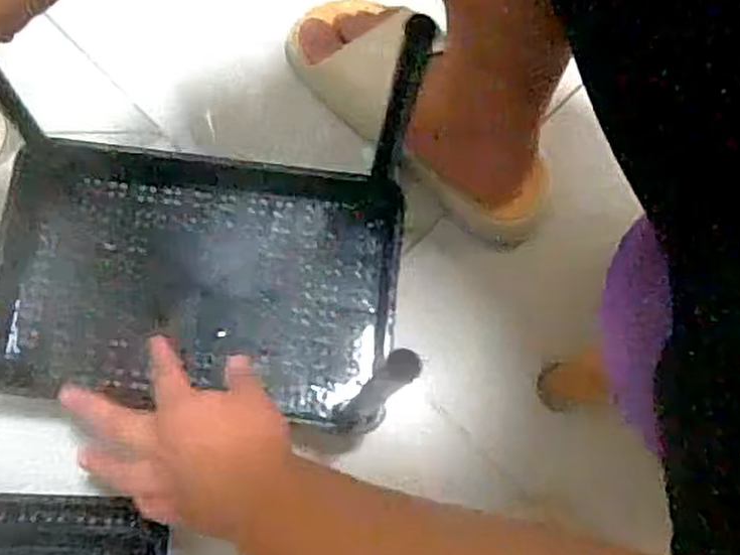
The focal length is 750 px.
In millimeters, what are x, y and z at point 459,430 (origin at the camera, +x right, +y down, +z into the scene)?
(80, 137, 674)

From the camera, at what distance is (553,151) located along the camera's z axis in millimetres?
677

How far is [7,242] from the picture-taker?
61.4 cm

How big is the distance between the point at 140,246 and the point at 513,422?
0.366 m

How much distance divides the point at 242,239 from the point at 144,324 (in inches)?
4.39

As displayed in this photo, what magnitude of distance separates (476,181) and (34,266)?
1.304 ft

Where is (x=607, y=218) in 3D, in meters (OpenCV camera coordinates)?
(0.212, -0.053, 0.680)

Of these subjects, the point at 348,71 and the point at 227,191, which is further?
the point at 348,71

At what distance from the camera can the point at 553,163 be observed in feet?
2.232

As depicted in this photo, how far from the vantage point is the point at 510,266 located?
2.309 feet

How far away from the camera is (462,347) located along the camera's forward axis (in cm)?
69.9

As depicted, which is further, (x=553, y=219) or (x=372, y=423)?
(x=553, y=219)

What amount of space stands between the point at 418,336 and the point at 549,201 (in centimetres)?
17.2

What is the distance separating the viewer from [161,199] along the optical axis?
0.647 meters

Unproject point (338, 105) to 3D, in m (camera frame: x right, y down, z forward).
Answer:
(-0.031, -0.172, 0.744)

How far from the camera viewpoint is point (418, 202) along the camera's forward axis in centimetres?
69.9

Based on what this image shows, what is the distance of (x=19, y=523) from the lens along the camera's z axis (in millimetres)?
604

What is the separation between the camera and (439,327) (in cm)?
70.2

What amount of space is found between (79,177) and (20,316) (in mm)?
128

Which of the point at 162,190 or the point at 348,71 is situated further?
the point at 348,71

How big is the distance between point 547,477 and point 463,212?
248 mm
